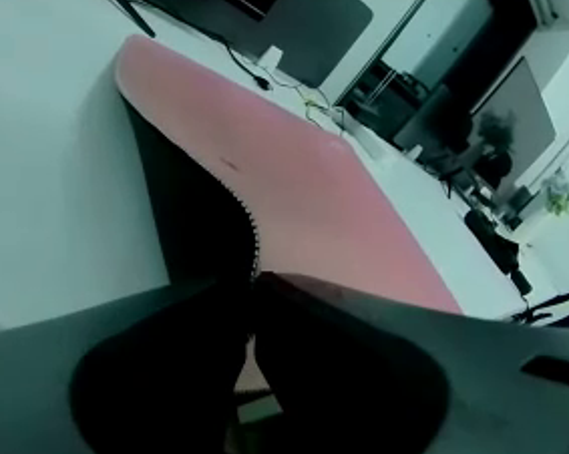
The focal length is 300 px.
Distance (the surface at (479, 113), the surface at (409, 250)) (mm)	692
the surface at (73, 199) z distance from camera (mm)	154
the surface at (409, 250) depth value (mm)	428
